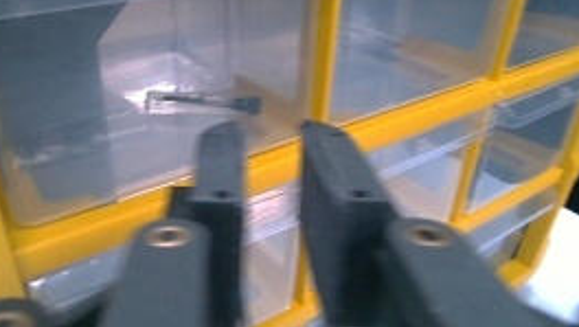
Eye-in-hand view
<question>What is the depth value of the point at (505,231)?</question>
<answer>Maybe 35.2 cm.</answer>
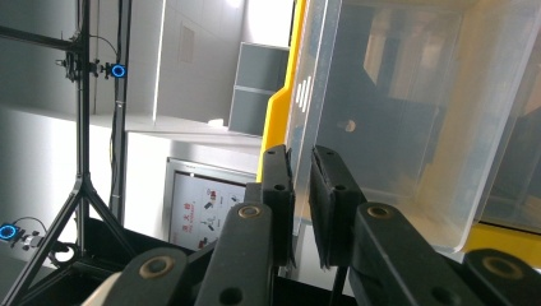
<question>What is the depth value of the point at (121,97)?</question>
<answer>Maybe 153.3 cm.</answer>
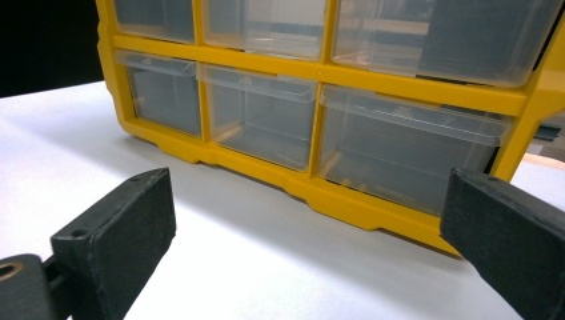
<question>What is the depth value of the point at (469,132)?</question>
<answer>Maybe 17.1 cm.</answer>
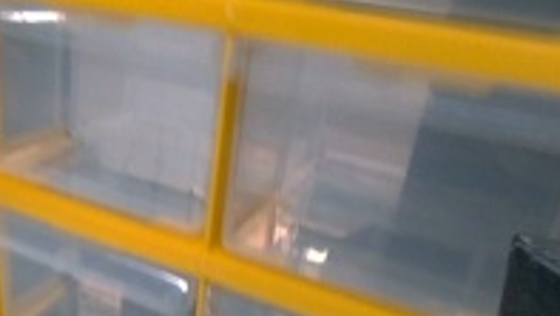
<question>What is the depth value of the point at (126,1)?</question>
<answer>Maybe 21.7 cm.</answer>
